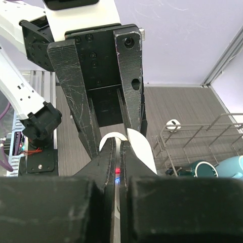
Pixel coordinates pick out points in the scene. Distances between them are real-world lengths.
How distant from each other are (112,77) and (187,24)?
670 mm

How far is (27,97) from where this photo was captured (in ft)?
1.470

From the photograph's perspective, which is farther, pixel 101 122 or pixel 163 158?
pixel 163 158

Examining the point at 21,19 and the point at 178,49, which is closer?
the point at 21,19

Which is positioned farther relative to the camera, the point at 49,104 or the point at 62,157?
the point at 62,157

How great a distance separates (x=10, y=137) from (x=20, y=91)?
19.8 centimetres

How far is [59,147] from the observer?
58.6cm

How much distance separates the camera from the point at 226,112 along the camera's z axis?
2.798ft

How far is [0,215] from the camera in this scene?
0.031 m

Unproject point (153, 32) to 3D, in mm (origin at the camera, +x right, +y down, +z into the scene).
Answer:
(117, -326, 719)

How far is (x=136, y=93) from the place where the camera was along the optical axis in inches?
6.34

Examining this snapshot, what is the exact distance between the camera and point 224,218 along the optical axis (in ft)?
0.099

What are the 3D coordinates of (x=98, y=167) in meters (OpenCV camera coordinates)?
(-0.010, 0.021, 0.090)

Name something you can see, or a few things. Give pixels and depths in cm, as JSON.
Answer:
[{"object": "case", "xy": [142, 148], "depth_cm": 14.1}]

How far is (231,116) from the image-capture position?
0.849m

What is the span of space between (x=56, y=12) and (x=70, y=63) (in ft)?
0.151

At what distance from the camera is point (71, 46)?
0.483ft

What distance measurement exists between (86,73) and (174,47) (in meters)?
0.709
